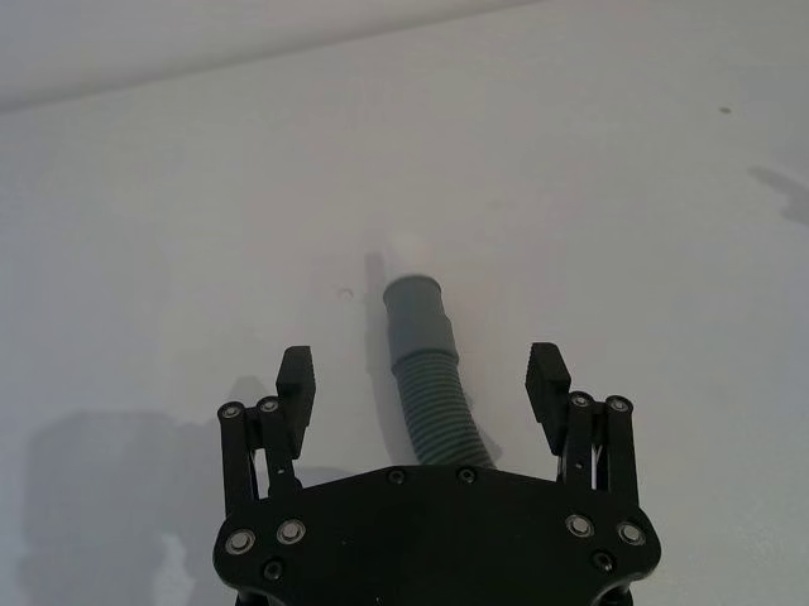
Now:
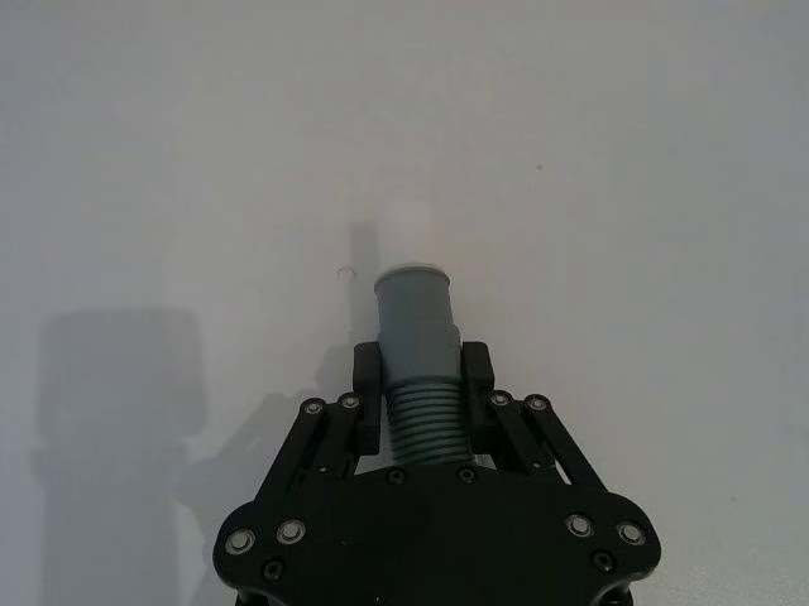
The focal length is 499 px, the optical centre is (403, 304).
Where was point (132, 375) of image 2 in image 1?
[178, 378]
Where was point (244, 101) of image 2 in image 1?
[259, 169]
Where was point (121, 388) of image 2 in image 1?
[170, 388]
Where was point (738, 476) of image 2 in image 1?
[668, 435]
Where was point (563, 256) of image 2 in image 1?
[518, 274]
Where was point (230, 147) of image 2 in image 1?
[250, 204]
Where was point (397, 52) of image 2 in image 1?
[379, 127]
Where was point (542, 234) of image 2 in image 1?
[501, 258]
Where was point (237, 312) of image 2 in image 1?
[260, 327]
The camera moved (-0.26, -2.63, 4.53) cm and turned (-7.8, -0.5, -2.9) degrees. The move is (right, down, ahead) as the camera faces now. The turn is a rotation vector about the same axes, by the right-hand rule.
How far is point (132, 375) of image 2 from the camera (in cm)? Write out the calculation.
Same point in image 1: (178, 378)
Lens distortion: small
Corrected for the turn = (178, 378) rotated by (7.8, 0.5, 2.9) degrees = (184, 298)
Parallax in y = 298 - 375 = -77 px
Pixels from centre = 298 - 304 = -6 px
Depth = (focal length * move down - pixels from centre * move ahead) / parallax = (499 * (-2.63) - (-6) * 4.53) / (-77) = (-1312.37 - (-27.18)) / (-77) = -1285.19 / (-77) = 16.7 cm
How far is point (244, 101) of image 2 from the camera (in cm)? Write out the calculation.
Same point in image 1: (259, 169)
Lens distortion: small
Corrected for the turn = (259, 169) rotated by (7.8, 0.5, 2.9) degrees = (266, 86)
Parallax in x = 266 - 244 = 22 px
Pixels from centre = 266 - 403 = -137 px
Depth = (focal length * move right - pixels from centre * move ahead) / parallax = (499 * (-0.26) - (-137) * 4.53) / 22 = (-129.74 - (-620.61)) / 22 = 490.87 / 22 = 22.3 cm
